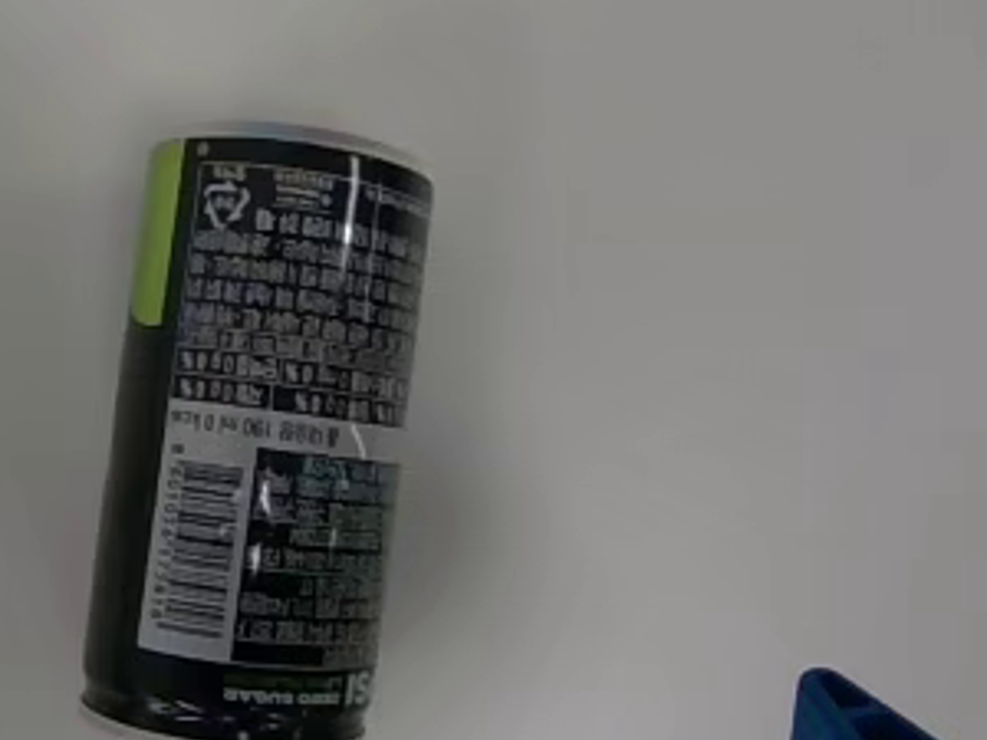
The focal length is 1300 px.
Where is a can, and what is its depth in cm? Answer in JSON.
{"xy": [271, 337], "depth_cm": 21.0}
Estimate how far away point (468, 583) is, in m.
0.24
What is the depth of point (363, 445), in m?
0.21
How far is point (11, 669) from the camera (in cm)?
24.2
